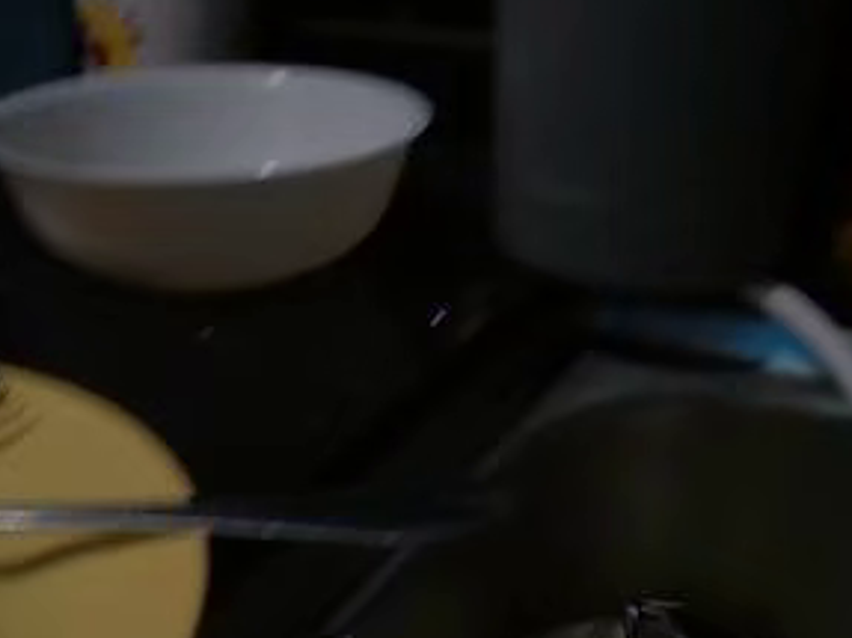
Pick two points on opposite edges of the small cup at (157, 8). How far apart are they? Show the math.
True size: about 7.6 cm
Endpoints: (75, 8), (250, 8)
Size in the image = 250 - 75 = 175 px
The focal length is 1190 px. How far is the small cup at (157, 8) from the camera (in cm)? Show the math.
Depth = focal length * true size / size in the image = 1190 * 7.6 / 175 = 51.7 cm
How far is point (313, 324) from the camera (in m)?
0.375
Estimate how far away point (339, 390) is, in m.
0.336
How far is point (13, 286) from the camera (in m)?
0.399
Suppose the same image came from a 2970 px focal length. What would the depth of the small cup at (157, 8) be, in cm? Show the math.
Depth = focal length * true size / size in the image = 2970 * 7.6 / 175 = 129.0 cm
